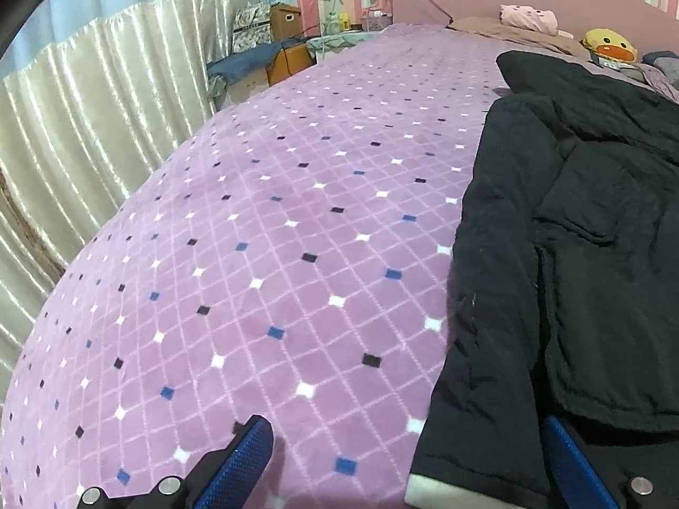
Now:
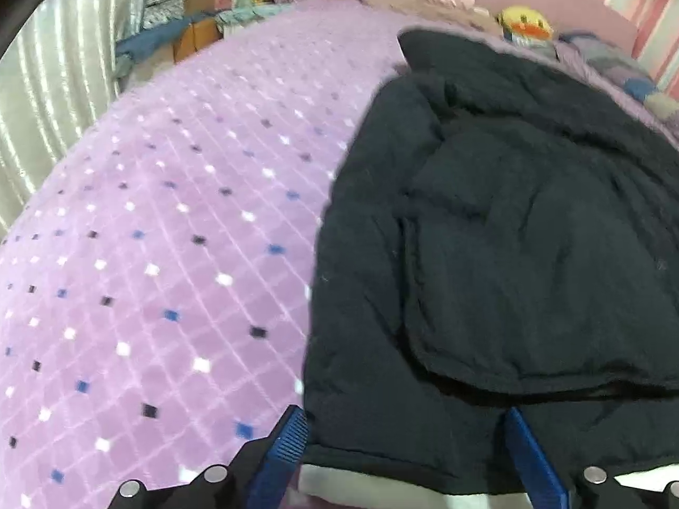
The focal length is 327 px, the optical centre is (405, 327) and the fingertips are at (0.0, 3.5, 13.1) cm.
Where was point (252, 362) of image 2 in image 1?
[362, 393]
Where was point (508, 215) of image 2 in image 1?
[635, 242]
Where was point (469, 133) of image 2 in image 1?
[587, 157]
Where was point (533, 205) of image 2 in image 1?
[658, 230]
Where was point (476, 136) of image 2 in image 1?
[594, 159]
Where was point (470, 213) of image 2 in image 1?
[601, 241]
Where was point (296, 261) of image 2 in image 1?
[415, 289]
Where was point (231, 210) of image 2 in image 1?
[343, 229]
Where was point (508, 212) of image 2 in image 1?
[635, 239]
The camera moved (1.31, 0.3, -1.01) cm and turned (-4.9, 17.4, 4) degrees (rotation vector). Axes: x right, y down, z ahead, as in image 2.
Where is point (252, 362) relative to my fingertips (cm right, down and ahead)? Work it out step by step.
Match in image 1: (362, 393)
Lens distortion: too large to triangulate
Depth by eye ≈ 13.6 cm
Right of the camera ≈ -6.9 cm
Down from the camera ≈ 1.6 cm
From the fingertips = (right, down, depth) - fingertips = (-6.9, 1.6, 13.6) - (0.0, 3.5, 13.1) = (-6.9, -1.9, 0.5) cm
Would closing now pinch that exact spot? no
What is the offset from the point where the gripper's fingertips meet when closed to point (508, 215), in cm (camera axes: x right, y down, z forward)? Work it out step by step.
Match in image 1: (635, 242)
Lens distortion: too large to triangulate
Depth by eye ≈ 17.6 cm
Right of the camera ≈ 6.0 cm
Down from the camera ≈ -6.5 cm
From the fingertips = (right, down, depth) - fingertips = (6.0, -6.5, 17.6) - (0.0, 3.5, 13.1) = (6.0, -10.0, 4.5) cm
Would closing now pinch that exact spot? no
